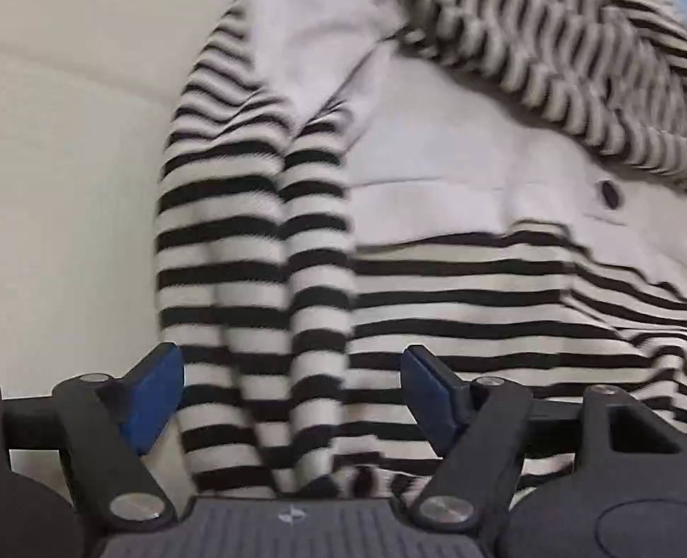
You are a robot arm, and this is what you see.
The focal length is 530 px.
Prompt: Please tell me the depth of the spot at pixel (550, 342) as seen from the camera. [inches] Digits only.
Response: 9

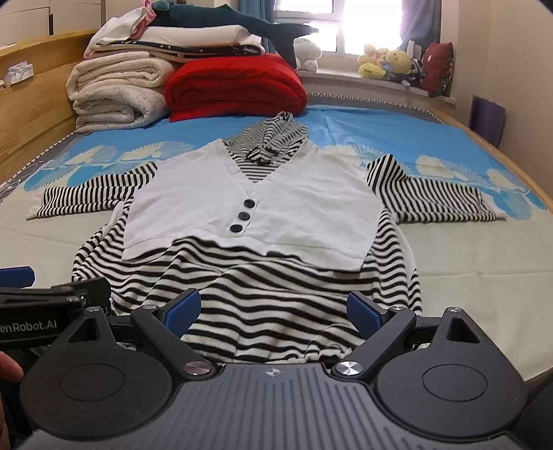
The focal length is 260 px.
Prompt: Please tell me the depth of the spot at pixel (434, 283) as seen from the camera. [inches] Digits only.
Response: 12

